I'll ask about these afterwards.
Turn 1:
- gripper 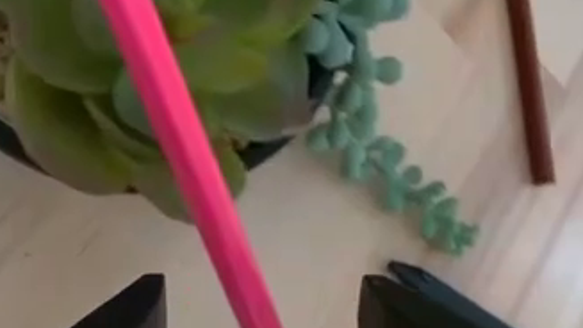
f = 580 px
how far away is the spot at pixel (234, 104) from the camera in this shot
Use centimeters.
10.5 centimetres
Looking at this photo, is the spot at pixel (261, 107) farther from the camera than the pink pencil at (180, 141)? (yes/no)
yes
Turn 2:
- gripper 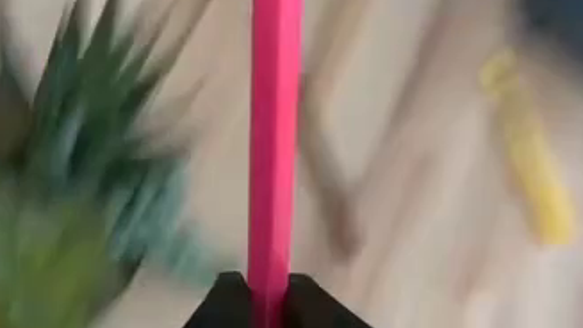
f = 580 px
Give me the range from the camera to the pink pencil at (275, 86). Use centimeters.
8.9 centimetres
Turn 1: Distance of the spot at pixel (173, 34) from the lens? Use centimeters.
9.8 centimetres
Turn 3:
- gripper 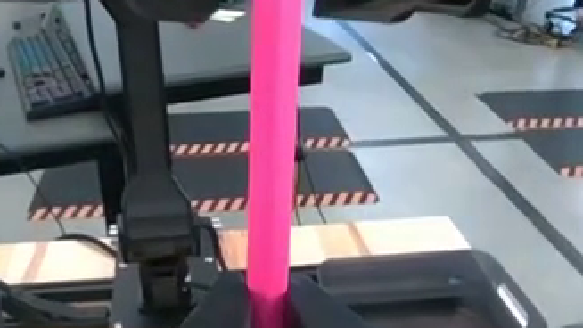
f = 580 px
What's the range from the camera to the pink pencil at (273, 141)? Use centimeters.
8.9 centimetres
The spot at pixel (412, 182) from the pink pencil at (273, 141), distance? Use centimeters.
268.0 centimetres
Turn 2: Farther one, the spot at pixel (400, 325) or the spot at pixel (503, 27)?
the spot at pixel (503, 27)
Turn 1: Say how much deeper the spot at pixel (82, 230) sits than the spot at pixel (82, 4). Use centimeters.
7.3 centimetres
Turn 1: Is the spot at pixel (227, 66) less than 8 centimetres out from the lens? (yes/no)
no
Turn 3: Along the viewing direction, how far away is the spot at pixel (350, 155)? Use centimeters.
289.9 centimetres
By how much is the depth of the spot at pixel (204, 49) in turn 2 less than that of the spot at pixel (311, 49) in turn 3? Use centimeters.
74.0 centimetres
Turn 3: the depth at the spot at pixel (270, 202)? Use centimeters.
9.2 centimetres
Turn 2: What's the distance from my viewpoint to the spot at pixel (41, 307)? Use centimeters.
20.2 centimetres
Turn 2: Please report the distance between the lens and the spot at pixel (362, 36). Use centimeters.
41.0 centimetres
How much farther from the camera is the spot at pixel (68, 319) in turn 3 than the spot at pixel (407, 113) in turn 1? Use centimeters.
38.5 centimetres
